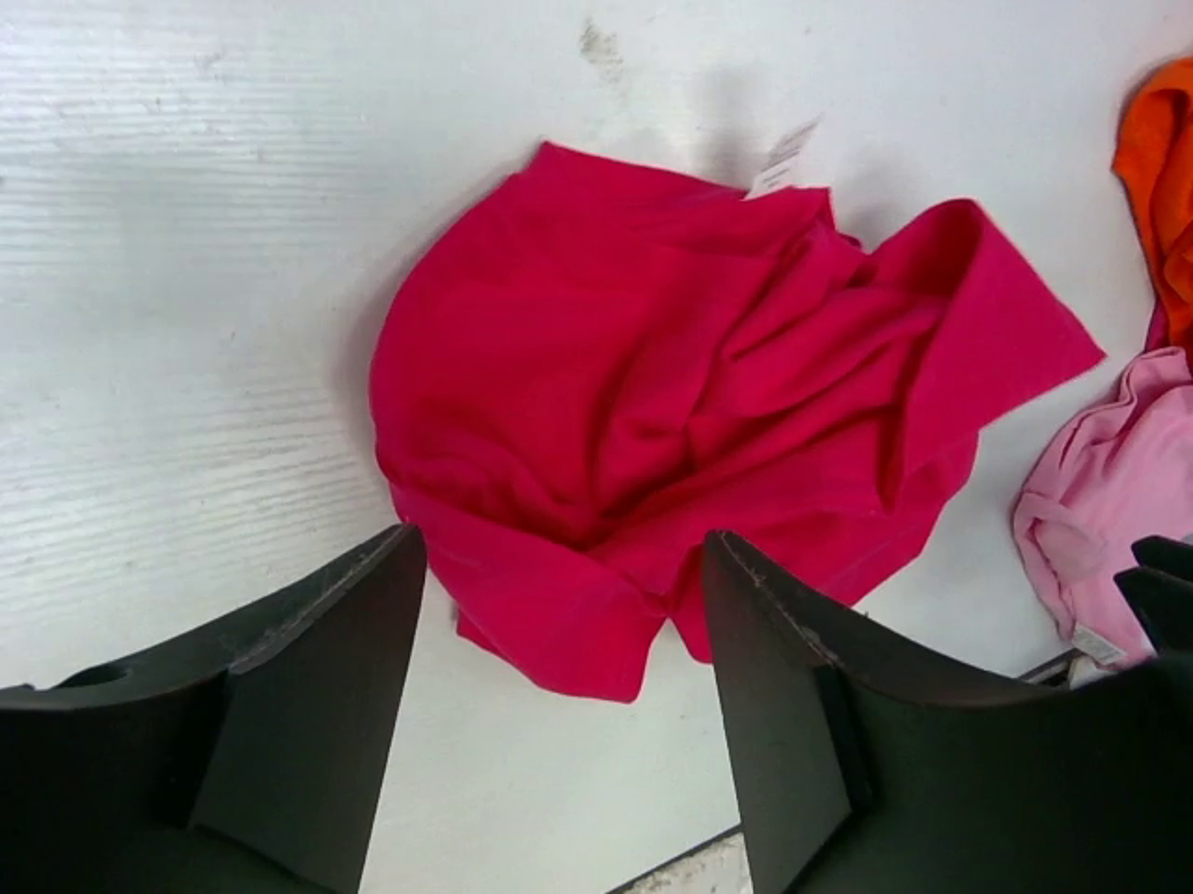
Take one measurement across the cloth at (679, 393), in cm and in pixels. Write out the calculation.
Real size ≈ 21.1 cm
Edges: (452, 593), (854, 240)
Apparent size = √((854 − 452)² + (593 − 240)²) = 535 px
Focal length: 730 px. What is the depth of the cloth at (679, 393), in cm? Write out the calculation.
Depth = focal length × real size / apparent size = 730 × 21.1 / 535 = 28.8 cm
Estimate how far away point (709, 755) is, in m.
0.431
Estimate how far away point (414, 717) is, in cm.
31.7
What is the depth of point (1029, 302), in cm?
29.7
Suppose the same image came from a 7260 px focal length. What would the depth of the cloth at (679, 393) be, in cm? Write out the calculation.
Depth = focal length × real size / apparent size = 7260 × 21.1 / 535 = 286.3 cm
